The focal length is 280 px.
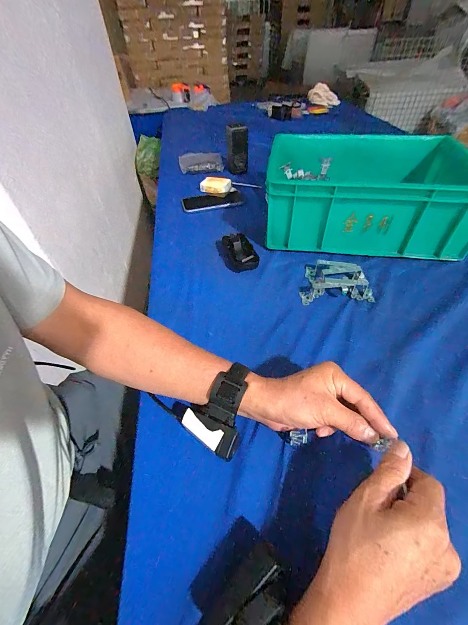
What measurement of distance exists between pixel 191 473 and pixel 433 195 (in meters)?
0.564

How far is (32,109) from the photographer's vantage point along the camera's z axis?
692 millimetres

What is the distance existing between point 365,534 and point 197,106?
190.2 centimetres

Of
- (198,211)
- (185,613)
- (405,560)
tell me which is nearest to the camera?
(405,560)

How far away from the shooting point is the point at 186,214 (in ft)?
2.400

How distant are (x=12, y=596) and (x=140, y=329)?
0.754 feet

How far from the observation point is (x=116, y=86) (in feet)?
4.173

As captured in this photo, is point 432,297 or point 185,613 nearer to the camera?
point 185,613

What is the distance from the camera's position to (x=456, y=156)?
0.633 m

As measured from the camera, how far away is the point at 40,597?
1.018ft

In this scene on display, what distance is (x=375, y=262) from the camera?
1.844ft

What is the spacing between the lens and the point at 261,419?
0.315 m

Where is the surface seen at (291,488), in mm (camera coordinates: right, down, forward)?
(62, 190, 298)

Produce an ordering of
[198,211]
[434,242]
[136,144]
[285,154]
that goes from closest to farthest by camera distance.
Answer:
[434,242] < [285,154] < [198,211] < [136,144]

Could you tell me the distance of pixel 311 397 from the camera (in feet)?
0.941

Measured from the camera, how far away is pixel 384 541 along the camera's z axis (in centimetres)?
20.2

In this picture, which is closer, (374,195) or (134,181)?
(374,195)

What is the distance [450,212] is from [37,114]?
969mm

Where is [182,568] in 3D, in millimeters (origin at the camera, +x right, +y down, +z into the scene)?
(-48, 240, 258)

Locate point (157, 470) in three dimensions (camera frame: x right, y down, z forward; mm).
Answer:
(-89, 184, 321)

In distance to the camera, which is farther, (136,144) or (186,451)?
(136,144)

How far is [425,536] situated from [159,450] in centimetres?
26.5

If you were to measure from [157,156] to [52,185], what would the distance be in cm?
81.0
